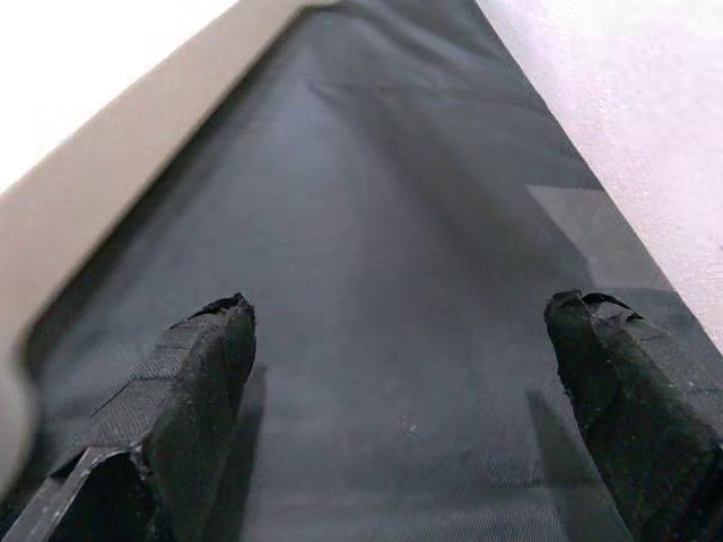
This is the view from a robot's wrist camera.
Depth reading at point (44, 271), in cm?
~11.3 cm

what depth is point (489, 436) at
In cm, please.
~11.6 cm

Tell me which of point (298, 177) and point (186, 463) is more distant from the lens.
point (298, 177)

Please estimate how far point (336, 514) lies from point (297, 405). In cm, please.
~2.8 cm

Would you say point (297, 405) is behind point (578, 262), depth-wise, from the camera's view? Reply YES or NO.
NO

